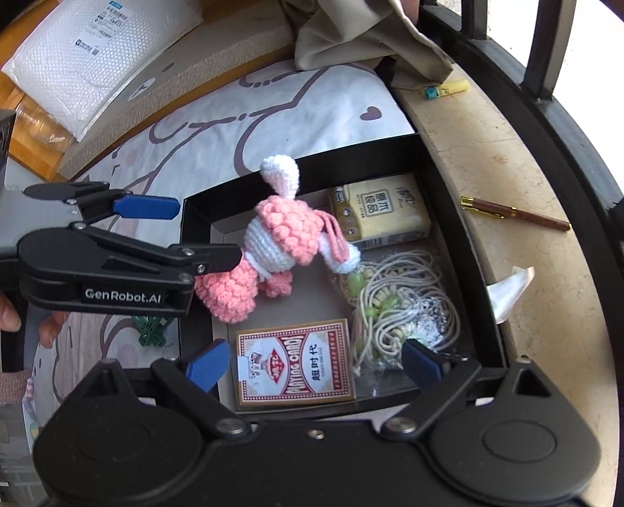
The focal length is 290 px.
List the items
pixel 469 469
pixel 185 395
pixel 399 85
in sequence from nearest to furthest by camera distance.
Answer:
pixel 469 469 → pixel 185 395 → pixel 399 85

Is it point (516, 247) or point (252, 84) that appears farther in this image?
point (252, 84)

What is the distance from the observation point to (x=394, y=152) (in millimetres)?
206

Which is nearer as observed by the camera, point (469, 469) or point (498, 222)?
point (469, 469)

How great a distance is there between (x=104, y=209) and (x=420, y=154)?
236mm

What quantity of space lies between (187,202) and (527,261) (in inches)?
13.09

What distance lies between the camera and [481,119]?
1.019 feet

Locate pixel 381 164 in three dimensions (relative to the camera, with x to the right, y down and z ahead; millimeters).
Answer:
(51, -84, 217)

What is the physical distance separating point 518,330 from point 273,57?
1.612 feet

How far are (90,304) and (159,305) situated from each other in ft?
0.103

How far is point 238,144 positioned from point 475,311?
311 mm

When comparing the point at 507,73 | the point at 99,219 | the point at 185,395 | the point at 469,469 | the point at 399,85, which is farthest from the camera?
the point at 399,85

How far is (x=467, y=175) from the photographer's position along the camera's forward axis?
0.967 feet

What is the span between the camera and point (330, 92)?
0.317 m

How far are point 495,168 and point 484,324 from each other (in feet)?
0.774

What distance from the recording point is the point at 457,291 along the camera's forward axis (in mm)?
187

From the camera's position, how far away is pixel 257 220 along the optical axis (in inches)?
7.85

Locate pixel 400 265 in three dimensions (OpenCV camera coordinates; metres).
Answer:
(0.061, -0.004, 0.207)

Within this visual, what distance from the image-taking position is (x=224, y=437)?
5.1 cm

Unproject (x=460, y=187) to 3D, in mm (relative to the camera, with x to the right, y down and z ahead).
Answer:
(163, -95, 294)

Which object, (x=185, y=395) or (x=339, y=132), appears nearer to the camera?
(x=185, y=395)

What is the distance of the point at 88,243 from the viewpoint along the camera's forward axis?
0.343 feet

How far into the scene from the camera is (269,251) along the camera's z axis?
0.193m
